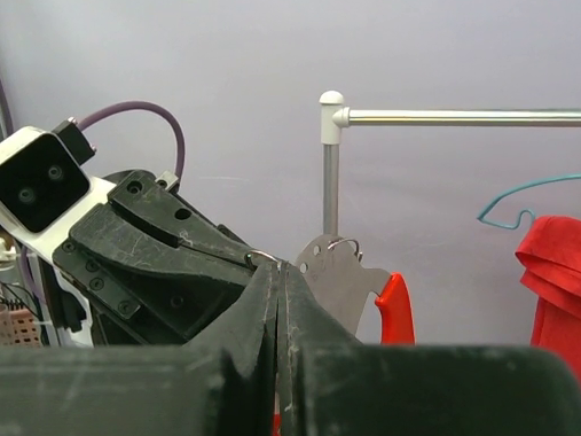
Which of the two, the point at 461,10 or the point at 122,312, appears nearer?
the point at 122,312

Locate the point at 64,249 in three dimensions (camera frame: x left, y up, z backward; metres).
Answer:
(0.110, -0.015, -0.216)

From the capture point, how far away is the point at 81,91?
729 millimetres

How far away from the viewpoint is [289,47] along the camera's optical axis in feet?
2.336

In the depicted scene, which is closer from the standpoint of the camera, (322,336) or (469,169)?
(322,336)

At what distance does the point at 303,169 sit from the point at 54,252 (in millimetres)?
576

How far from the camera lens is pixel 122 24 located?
2.300 ft

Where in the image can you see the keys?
(332,274)

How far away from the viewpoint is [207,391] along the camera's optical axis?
1.39 inches

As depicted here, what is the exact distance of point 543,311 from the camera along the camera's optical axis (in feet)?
2.006

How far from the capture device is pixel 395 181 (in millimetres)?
774

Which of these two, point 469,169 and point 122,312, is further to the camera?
point 469,169

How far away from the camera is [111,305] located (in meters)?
0.209

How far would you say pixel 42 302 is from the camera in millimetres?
793

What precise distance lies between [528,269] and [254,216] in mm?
431

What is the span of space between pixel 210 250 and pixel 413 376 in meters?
0.168

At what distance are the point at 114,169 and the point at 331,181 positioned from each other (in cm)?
40.2

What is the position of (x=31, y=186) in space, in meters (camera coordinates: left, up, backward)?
(0.131, 0.016, -0.225)
